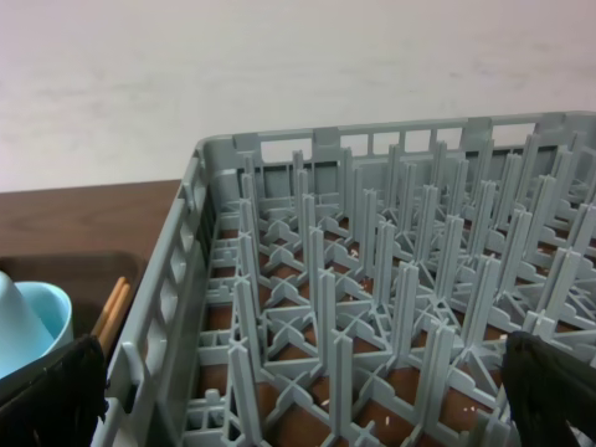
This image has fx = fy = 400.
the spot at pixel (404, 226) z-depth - 0.44 meters
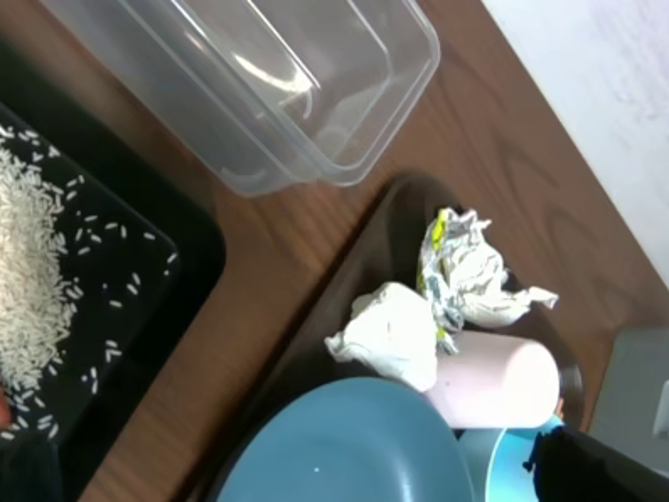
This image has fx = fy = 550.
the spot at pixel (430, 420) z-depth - 0.37 meters
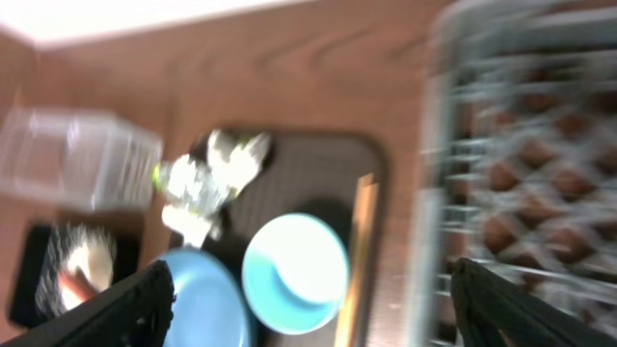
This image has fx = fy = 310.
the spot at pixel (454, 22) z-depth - 0.26 meters
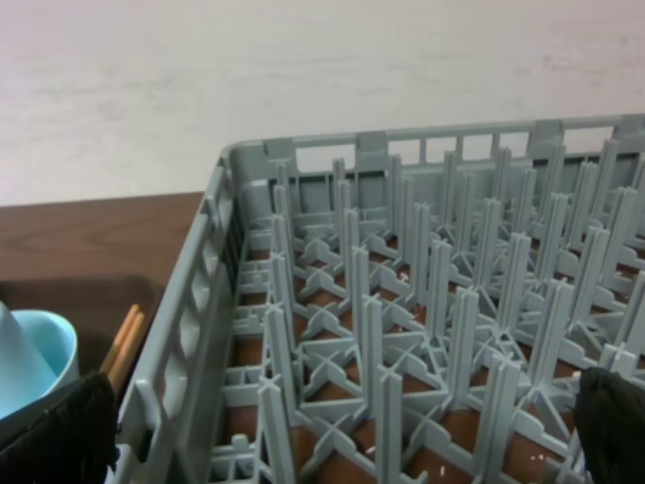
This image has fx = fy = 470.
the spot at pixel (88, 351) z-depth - 0.36 meters
